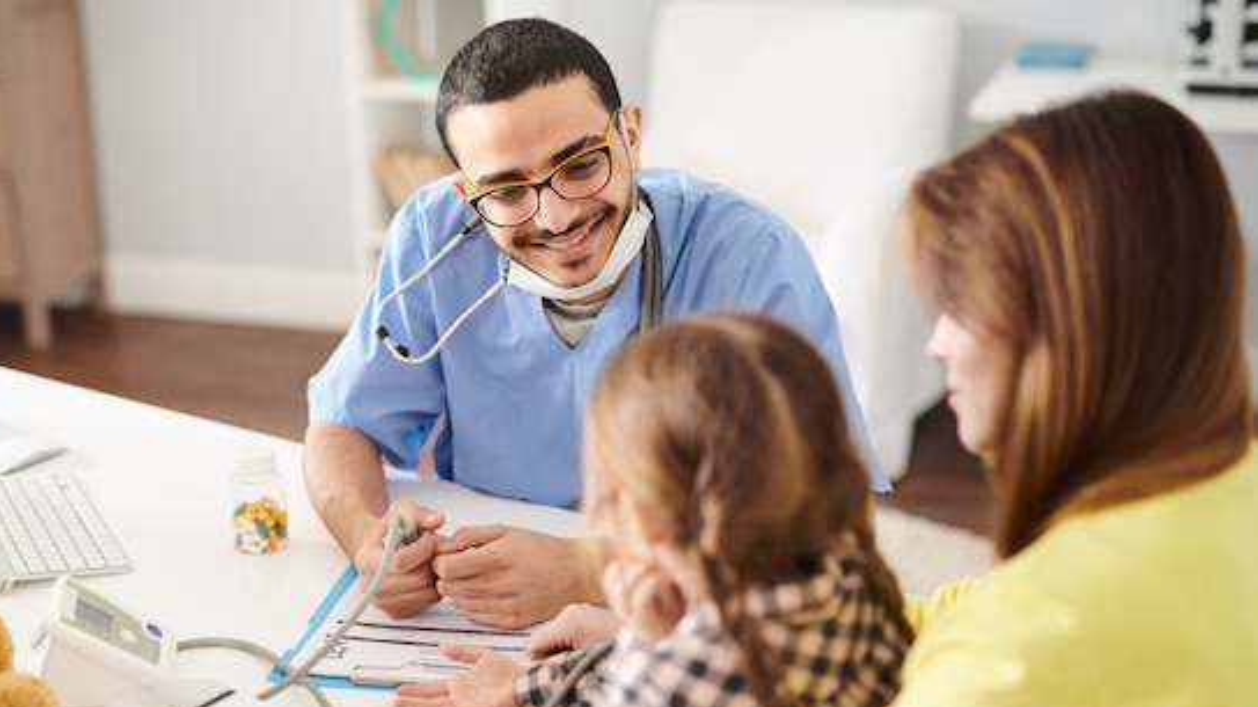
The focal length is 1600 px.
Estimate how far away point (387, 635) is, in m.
1.363
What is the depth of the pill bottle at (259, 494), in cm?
152.2
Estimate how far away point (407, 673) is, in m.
1.299
